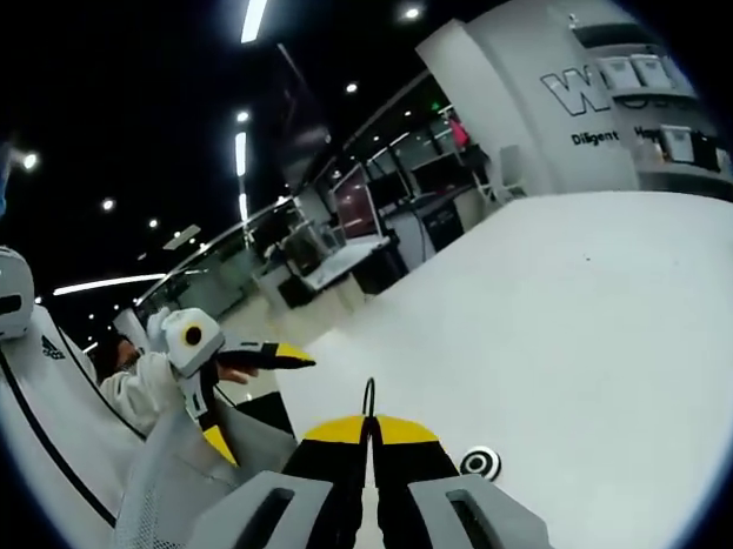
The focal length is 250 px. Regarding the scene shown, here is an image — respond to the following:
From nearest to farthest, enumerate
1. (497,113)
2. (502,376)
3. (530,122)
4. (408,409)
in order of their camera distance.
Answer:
1. (502,376)
2. (408,409)
3. (530,122)
4. (497,113)

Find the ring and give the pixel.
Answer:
(368,400)

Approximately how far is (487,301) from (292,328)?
2.910 metres

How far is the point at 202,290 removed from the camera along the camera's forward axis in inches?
172.36

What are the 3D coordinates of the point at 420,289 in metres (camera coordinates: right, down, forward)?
(0.132, 0.037, 0.596)

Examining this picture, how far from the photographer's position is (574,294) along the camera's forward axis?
29.8 centimetres

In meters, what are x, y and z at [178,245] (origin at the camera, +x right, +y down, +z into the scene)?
(-3.732, -0.659, 3.885)

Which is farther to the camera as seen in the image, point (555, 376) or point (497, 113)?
point (497, 113)

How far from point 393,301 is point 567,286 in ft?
1.320

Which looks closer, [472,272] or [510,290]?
[510,290]

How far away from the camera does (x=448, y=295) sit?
0.505 metres

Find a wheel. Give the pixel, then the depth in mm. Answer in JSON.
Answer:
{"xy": [481, 464], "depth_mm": 153}

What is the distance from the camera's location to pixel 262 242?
12.810ft

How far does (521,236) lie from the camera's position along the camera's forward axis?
23.27 inches

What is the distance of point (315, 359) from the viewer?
52.0cm

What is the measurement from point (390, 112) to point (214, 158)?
274.8 cm

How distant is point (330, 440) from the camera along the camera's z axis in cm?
7.1

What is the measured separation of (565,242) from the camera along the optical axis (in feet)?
1.458

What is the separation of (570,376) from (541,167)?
2109 mm
